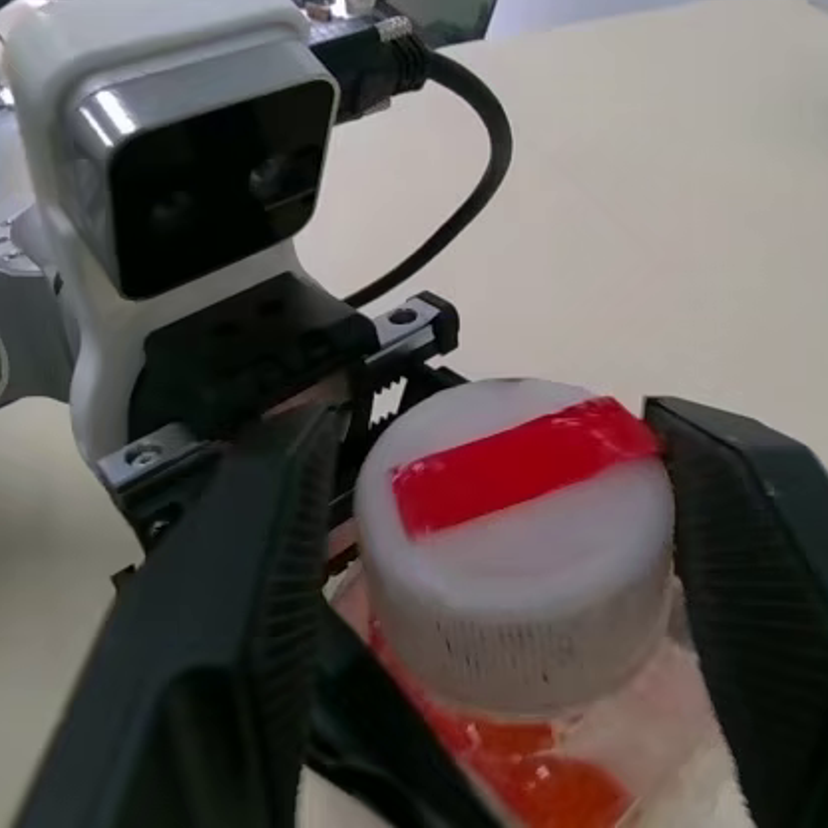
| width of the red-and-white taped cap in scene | 3.6 cm |
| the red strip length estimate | 3.2 cm |
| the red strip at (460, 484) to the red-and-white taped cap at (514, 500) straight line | 0.7 cm |
